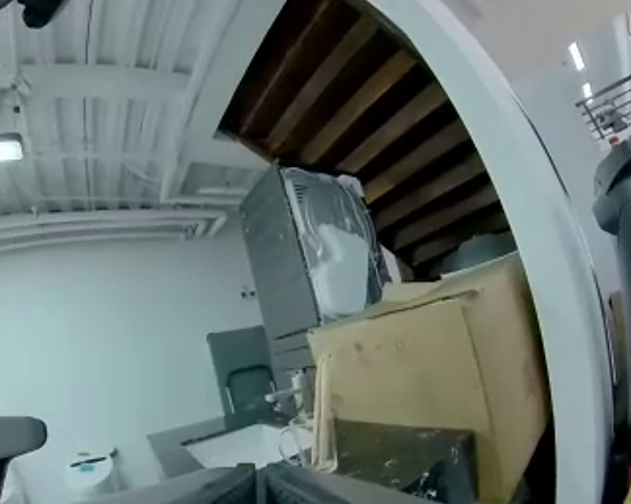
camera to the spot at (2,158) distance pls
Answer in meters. 1.20
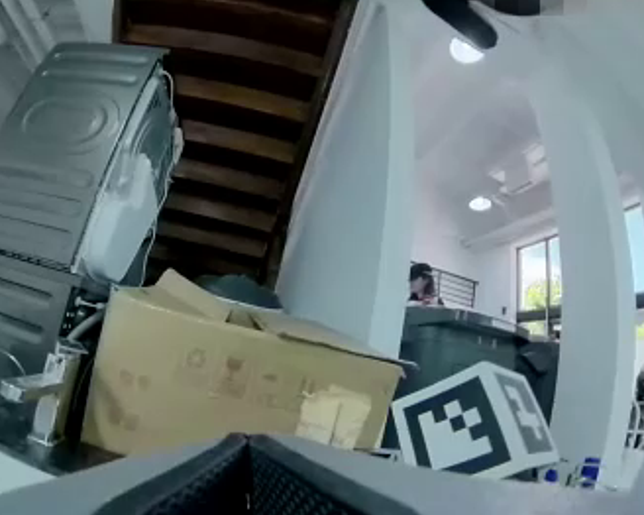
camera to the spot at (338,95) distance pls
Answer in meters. 1.68
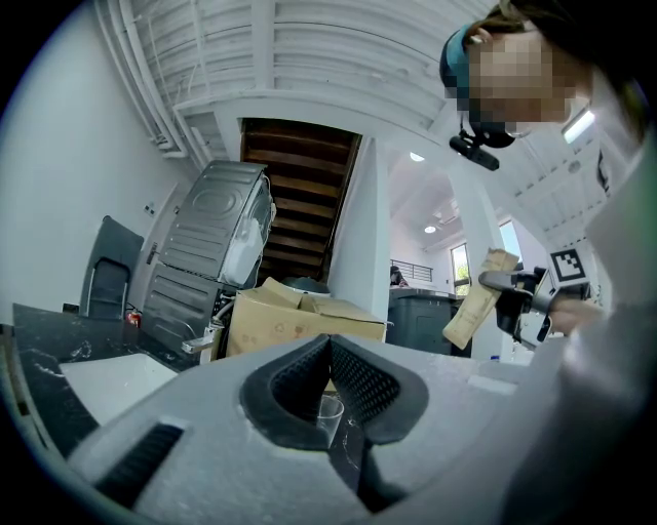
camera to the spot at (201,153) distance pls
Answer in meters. 1.45
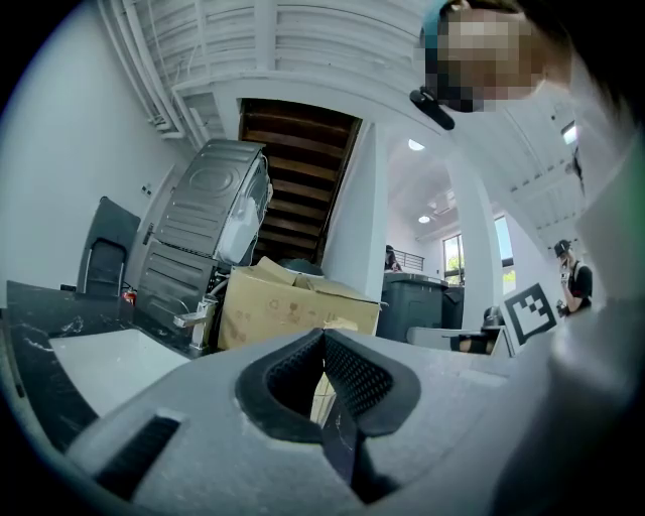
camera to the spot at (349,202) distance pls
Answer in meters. 1.52
